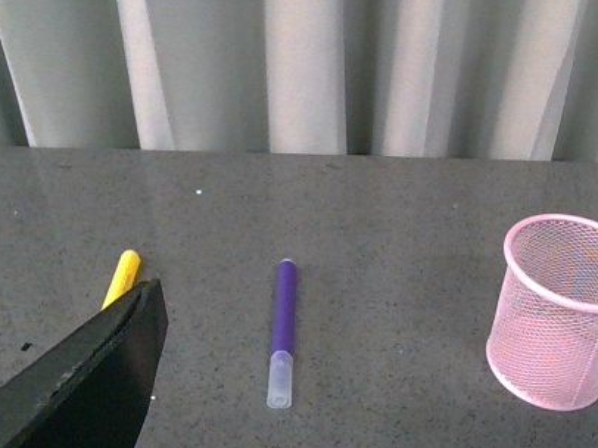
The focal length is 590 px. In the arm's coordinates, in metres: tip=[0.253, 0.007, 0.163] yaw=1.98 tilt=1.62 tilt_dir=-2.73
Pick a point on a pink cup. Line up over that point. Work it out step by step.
Pink cup: pixel (572, 311)
Going straight down, the gripper lands: below the image
Gap right in the image: about 0.120 m
Gap up in the image: about 0.170 m
Image right, in the arm's axes = (cos(yaw), sin(yaw)) = (cos(1.98), sin(1.98)) = (-0.398, 0.917)
Image up, in the arm's axes = (-sin(yaw), cos(yaw)) = (-0.917, -0.398)
Move = gap right * image right + gap up * image up = 0.120 * (-0.398, 0.917) + 0.170 * (-0.917, -0.398) = (-0.204, 0.042) m
Target = tip + move = (0.253, 0.007) + (-0.204, 0.042) = (0.049, 0.049) m
Distance to move = sqrt((-0.204)^2 + 0.042^2) = 0.208 m
Lined up before moving (within 0.02 m)? 0.208 >= 0.02, so no
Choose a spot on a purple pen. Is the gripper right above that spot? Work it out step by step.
Purple pen: pixel (283, 314)
Going straight down, the gripper lands: below the image
Gap right in the image: about -0.047 m
Gap up in the image: about 0.259 m
Image right, in the arm's axes = (cos(yaw), sin(yaw)) = (cos(1.98), sin(1.98)) = (-0.398, 0.917)
Image up, in the arm's axes = (-sin(yaw), cos(yaw)) = (-0.917, -0.398)
Move = gap right * image right + gap up * image up = -0.047 * (-0.398, 0.917) + 0.259 * (-0.917, -0.398) = (-0.219, -0.146) m
Target = tip + move = (0.253, 0.007) + (-0.219, -0.146) = (0.034, -0.139) m
Distance to move = sqrt((-0.219)^2 + (-0.146)^2) = 0.263 m
Lined up (within 0.02 m)? 0.263 >= 0.02, so no
